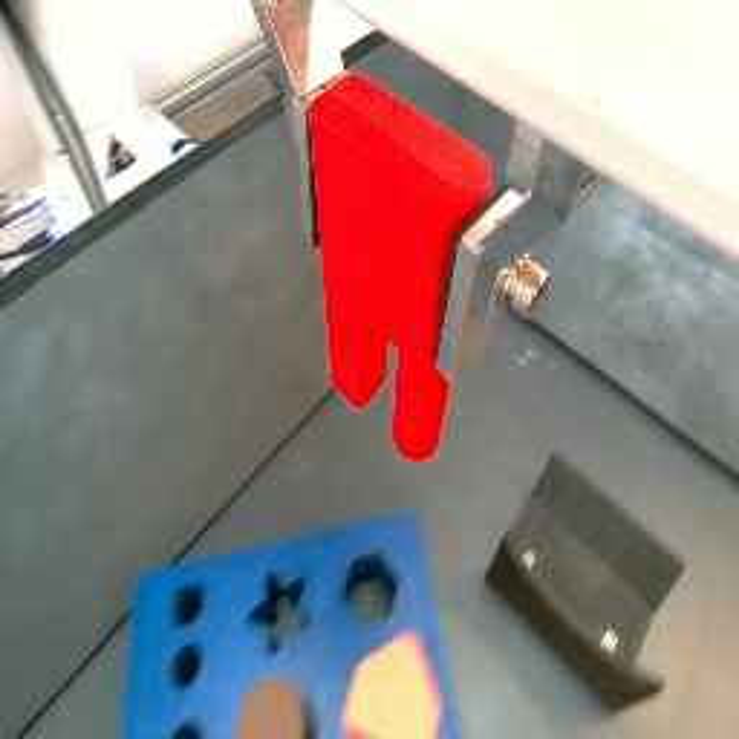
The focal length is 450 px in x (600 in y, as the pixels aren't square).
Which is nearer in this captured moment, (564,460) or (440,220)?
(440,220)

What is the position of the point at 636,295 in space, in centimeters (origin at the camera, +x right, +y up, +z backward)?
(28.9, 6.0, -47.0)

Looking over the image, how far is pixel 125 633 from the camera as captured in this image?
1.255 feet

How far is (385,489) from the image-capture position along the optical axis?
1.444 feet

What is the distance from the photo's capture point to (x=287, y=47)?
0.121 m

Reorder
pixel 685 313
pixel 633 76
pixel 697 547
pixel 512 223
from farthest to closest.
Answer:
pixel 685 313 → pixel 697 547 → pixel 512 223 → pixel 633 76

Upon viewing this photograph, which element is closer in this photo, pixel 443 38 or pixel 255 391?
pixel 443 38

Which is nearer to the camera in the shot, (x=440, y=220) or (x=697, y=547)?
(x=440, y=220)

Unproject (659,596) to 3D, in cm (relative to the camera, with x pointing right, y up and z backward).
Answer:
(24.9, -14.0, -37.3)

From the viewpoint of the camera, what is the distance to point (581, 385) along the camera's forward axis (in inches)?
19.33

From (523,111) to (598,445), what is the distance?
44.4 cm

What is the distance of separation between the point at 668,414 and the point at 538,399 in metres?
0.126

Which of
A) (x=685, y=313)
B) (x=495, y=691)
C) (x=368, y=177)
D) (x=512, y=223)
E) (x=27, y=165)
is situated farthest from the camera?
(x=27, y=165)

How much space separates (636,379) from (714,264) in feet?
0.352

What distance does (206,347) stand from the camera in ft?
1.366

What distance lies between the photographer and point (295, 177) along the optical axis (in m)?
0.460

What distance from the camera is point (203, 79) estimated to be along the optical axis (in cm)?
85.6

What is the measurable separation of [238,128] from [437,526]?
34.3 centimetres

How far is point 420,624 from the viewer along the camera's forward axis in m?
0.335

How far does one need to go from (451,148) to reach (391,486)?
34.7 centimetres

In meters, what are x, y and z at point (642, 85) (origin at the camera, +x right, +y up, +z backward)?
(0.042, 0.032, -0.067)

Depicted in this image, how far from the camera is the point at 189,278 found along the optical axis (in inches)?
16.06

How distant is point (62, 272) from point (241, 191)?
160mm
